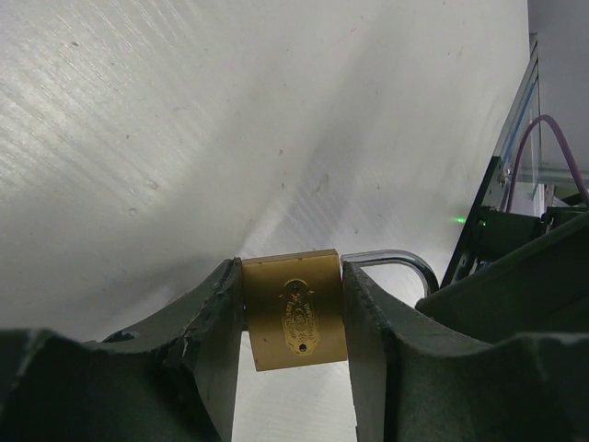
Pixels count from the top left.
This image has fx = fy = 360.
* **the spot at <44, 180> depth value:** 10.6cm.
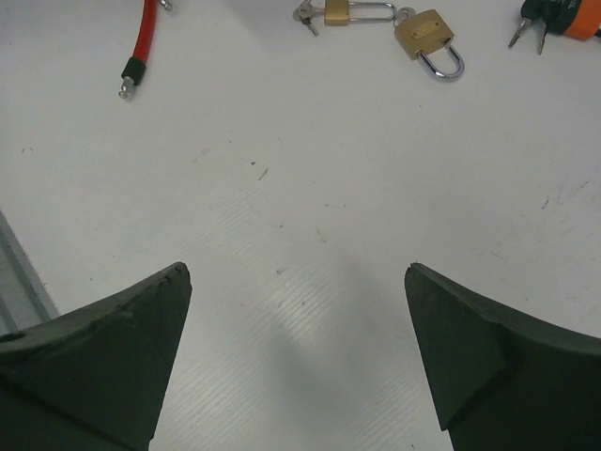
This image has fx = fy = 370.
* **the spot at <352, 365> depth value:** 30.7cm.
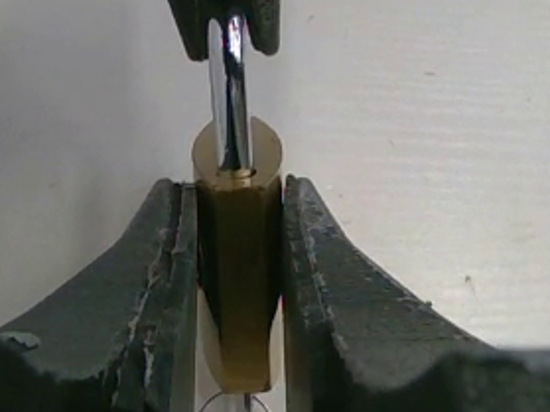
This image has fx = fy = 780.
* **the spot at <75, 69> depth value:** 20.4cm.
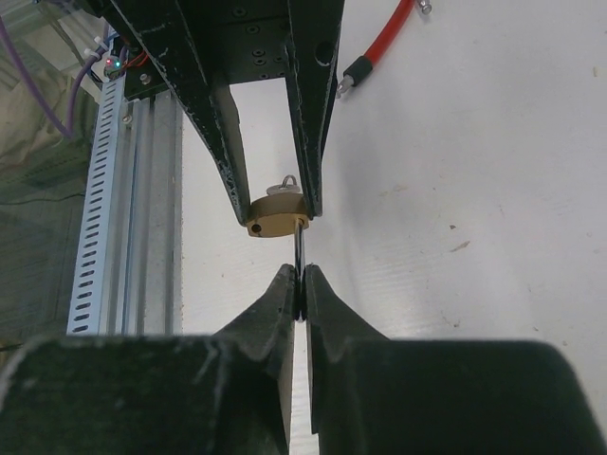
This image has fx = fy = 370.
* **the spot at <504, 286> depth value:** 25.0cm.
